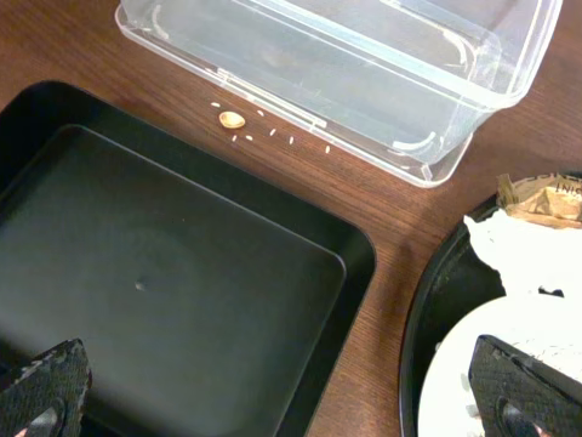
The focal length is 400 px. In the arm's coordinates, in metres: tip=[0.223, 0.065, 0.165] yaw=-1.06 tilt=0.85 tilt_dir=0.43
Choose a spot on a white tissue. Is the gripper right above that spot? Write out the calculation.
White tissue: pixel (545, 259)
Where the gripper would land: (258, 371)
Error right in the image ≈ 0.195 m
Error up in the image ≈ 0.073 m
Image right, in the arm's axes = (cos(yaw), sin(yaw)) = (cos(-1.06), sin(-1.06)) = (0.489, -0.872)
Image up, in the arm's axes = (-sin(yaw), cos(yaw)) = (0.872, 0.489)
Move = error right × image right + error up × image up = 0.195 × (0.489, -0.872) + 0.073 × (0.872, 0.489) = (0.159, -0.134) m
New position = tip + move = (0.223, 0.065) + (0.159, -0.134) = (0.382, -0.069) m
Distance to move = √(0.159² + (-0.134)²) = 0.208 m
Lined up (within 0.02 m)? 0.208 ≥ 0.02, so no
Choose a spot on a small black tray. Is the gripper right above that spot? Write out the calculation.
Small black tray: pixel (458, 284)
Where the gripper would land: (258, 371)
Error right in the image ≈ 0.145 m
Error up in the image ≈ 0.061 m
Image right, in the arm's axes = (cos(yaw), sin(yaw)) = (cos(-1.06), sin(-1.06)) = (0.489, -0.872)
Image up, in the arm's axes = (-sin(yaw), cos(yaw)) = (0.872, 0.489)
Move = error right × image right + error up × image up = 0.145 × (0.489, -0.872) + 0.061 × (0.872, 0.489) = (0.124, -0.097) m
New position = tip + move = (0.223, 0.065) + (0.124, -0.097) = (0.347, -0.032) m
Distance to move = √(0.124² + (-0.097)²) = 0.157 m
Lined up (within 0.02 m)? 0.157 ≥ 0.02, so no
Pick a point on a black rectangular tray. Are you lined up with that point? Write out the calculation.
Black rectangular tray: pixel (86, 232)
Where the gripper would land: (258, 371)
Error right in the image ≈ -0.126 m
Error up in the image ≈ 0.091 m
Image right, in the arm's axes = (cos(yaw), sin(yaw)) = (cos(-1.06), sin(-1.06)) = (0.489, -0.872)
Image up, in the arm's axes = (-sin(yaw), cos(yaw)) = (0.872, 0.489)
Move = error right × image right + error up × image up = -0.126 × (0.489, -0.872) + 0.091 × (0.872, 0.489) = (0.018, 0.154) m
New position = tip + move = (0.223, 0.065) + (0.018, 0.154) = (0.241, 0.219) m
Distance to move = √(0.018² + 0.154²) = 0.155 m
Lined up (within 0.02 m)? 0.155 ≥ 0.02, so no
